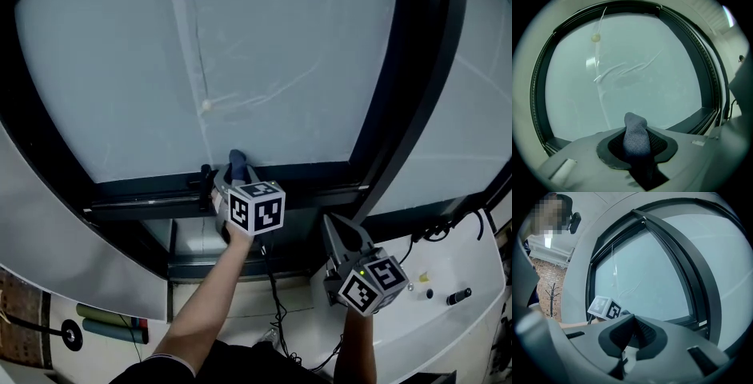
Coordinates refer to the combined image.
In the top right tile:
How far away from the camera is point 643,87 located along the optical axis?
0.141m

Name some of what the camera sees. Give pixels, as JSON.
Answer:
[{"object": "cloth", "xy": [635, 133]}]

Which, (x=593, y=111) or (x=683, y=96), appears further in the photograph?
(x=683, y=96)

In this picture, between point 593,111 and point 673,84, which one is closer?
point 593,111

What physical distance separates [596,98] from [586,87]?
45 millimetres

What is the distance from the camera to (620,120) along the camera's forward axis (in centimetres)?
13.4

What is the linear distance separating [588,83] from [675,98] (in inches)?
10.05

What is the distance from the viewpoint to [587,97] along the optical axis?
0.422 ft

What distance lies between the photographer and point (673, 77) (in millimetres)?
150

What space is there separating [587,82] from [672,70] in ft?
0.843

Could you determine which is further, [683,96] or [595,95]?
[683,96]

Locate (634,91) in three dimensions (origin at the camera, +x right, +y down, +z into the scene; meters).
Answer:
(0.003, -0.010, 0.139)

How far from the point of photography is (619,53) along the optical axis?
13.8cm

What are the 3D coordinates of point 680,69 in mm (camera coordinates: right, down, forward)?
(168, -95, 155)

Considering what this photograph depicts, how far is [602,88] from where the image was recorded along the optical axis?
13.3cm

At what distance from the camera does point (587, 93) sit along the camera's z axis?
0.129 m

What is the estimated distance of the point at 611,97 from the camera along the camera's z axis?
0.440ft

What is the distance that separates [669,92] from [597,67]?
0.707 ft
